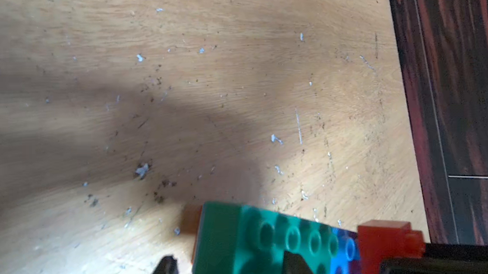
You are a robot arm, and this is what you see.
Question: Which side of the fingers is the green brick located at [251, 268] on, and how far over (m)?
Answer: right: 0.008

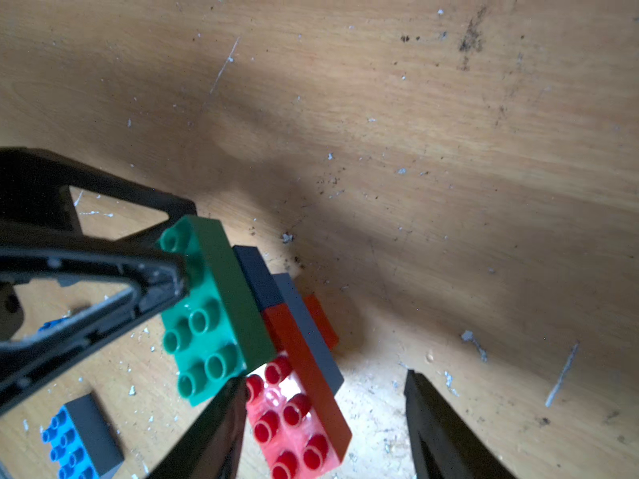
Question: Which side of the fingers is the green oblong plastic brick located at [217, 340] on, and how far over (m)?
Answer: left: 0.040

